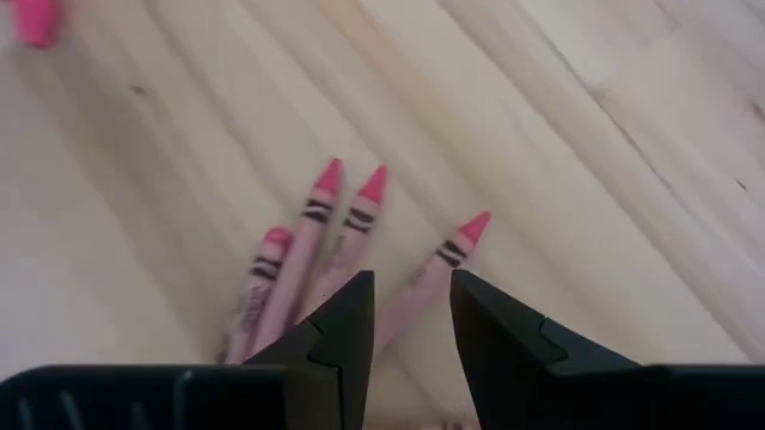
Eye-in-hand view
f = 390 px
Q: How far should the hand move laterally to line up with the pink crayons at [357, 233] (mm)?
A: Left: 19 millimetres.
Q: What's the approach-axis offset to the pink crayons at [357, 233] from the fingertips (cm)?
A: Approx. 2.7 centimetres.
